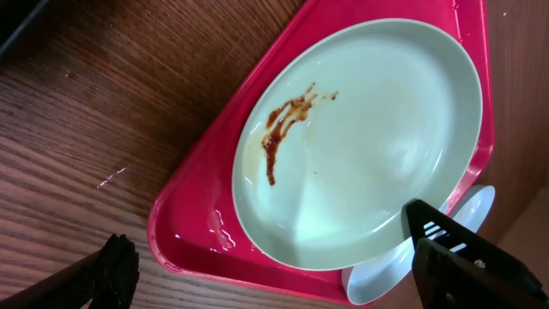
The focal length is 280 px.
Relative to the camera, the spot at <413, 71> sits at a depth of 19.2 cm.
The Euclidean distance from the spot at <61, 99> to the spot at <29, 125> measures 1.6 cm.
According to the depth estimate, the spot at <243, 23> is 14.5 cm from the camera.
